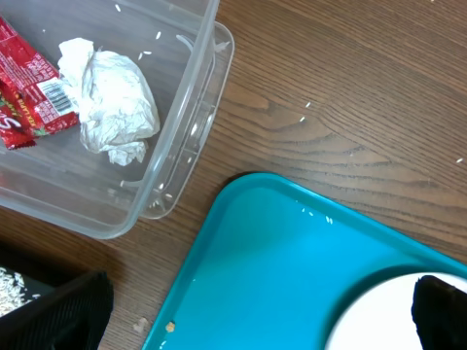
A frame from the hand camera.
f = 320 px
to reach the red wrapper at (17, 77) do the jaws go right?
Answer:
nope
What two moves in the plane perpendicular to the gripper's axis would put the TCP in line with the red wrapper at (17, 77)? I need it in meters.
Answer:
You'd move 0.189 meters left and 0.035 meters up.
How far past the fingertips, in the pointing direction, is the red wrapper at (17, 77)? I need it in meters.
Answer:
It's 0.177 meters.
